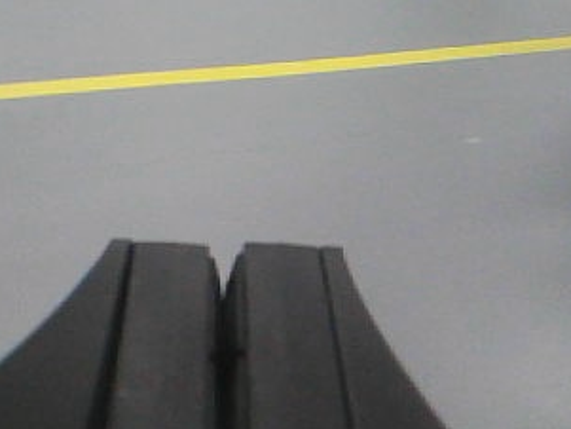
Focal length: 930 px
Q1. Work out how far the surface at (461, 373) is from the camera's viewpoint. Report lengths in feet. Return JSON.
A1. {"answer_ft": 4.5}

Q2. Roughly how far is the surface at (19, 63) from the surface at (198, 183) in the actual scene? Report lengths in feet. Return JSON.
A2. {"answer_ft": 1.9}

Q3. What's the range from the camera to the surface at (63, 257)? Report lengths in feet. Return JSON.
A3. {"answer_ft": 4.9}

